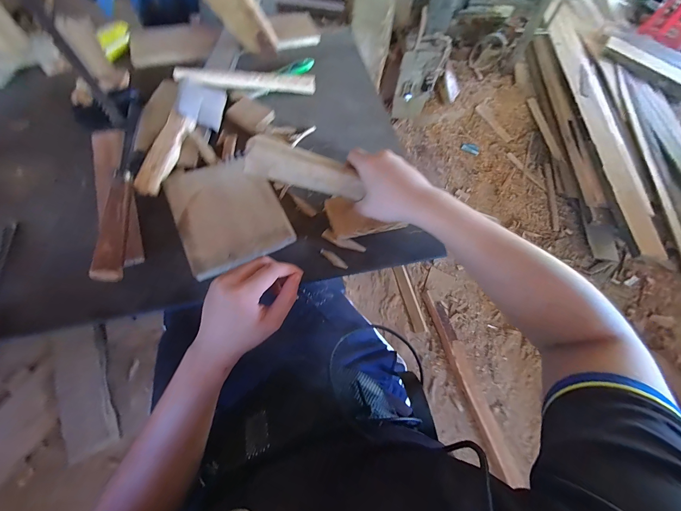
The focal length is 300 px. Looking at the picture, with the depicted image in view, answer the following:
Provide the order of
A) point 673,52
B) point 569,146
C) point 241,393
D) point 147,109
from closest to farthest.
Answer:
point 241,393 < point 147,109 < point 569,146 < point 673,52

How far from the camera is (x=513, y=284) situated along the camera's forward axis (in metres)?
0.331

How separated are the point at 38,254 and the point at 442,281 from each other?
46.89 inches

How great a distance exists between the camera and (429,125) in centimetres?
161.9

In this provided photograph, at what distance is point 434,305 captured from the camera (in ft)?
3.835

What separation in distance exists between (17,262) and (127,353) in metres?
0.731

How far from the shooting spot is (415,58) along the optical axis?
127.4 cm

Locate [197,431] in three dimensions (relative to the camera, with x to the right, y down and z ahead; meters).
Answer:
(-0.161, 0.198, 0.341)

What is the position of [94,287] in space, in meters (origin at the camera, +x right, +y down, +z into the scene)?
(-0.334, 0.044, 0.412)

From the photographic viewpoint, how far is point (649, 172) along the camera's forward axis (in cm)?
143.6

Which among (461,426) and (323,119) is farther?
(461,426)

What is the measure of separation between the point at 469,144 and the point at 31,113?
1.640m

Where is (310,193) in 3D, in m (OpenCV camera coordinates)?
(-0.049, -0.101, 0.496)

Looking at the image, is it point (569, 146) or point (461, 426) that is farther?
point (569, 146)

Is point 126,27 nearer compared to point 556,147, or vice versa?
point 126,27

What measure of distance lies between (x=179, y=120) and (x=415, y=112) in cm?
135.0

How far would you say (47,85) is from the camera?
573 millimetres

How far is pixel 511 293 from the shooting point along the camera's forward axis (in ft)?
1.092

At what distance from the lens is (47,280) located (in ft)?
1.342

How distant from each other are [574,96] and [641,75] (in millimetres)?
650

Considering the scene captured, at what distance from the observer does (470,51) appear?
1608 mm

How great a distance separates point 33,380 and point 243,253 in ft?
3.449

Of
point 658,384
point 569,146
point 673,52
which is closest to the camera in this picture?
point 658,384
